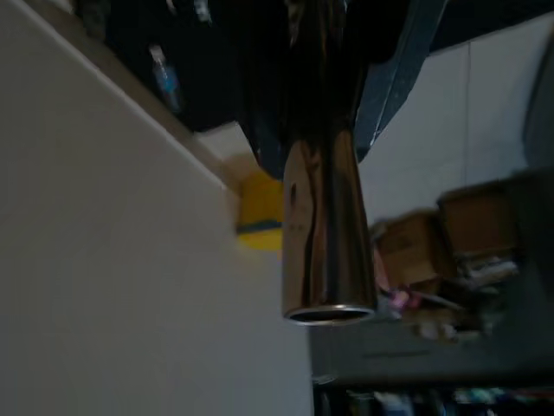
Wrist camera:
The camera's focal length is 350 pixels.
Depth estimate for the spot at pixel (368, 251), please. Answer in mm.

76mm

Order the spot at pixel (108, 90) and the spot at pixel (462, 94) by distance to the camera: which is closest?

The spot at pixel (108, 90)

Judging by depth only, is the spot at pixel (334, 141) nearer to the viewer than the spot at pixel (156, 61)?

Yes

What's the depth to the spot at pixel (325, 122)? Answer in mm.

73mm

How far is the spot at pixel (334, 141) away from the spot at pixel (462, 94)? Answer in mm.

1134mm

Where along the depth axis is the spot at pixel (517, 57), counting from the camera? Answer in mm.

919mm

